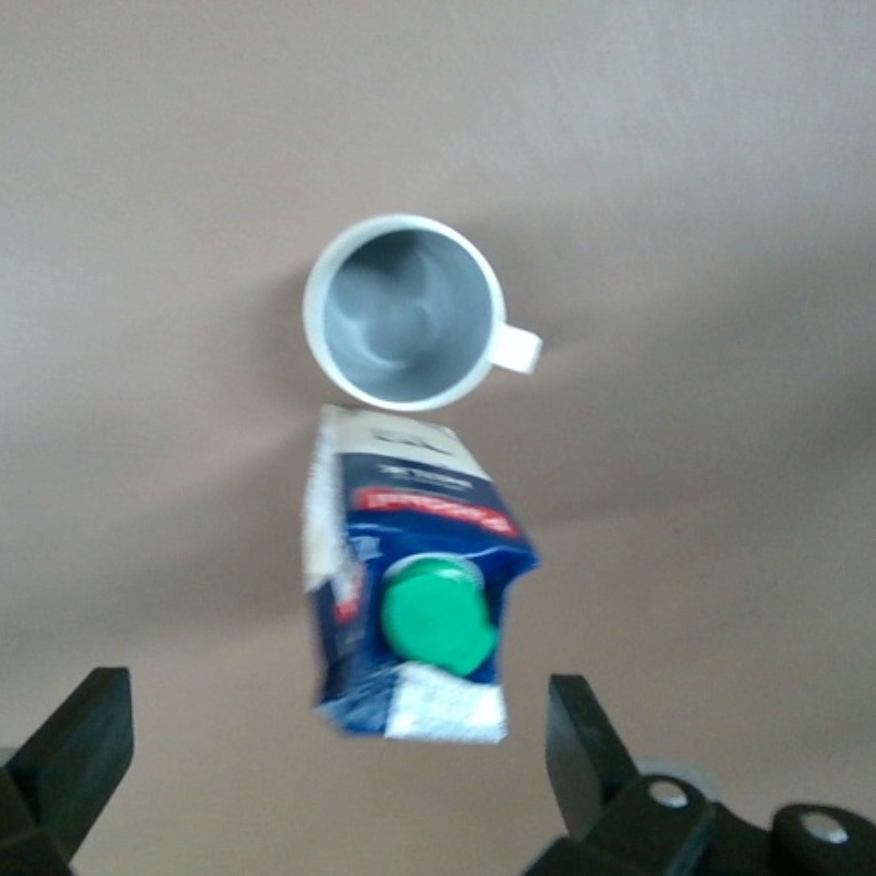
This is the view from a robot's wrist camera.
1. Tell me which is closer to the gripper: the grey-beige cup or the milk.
Go with the milk.
